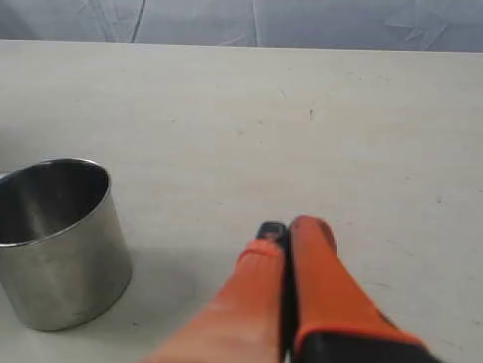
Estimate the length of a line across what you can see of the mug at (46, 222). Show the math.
Physical size: about 11.1 cm
Edge pixels: (32, 165), (73, 327)
Size in the image = sqrt((73 - 32)^2 + (327 - 165)^2) = 167 px
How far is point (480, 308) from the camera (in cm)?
31.6
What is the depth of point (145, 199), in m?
0.43
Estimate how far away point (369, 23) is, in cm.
73.0
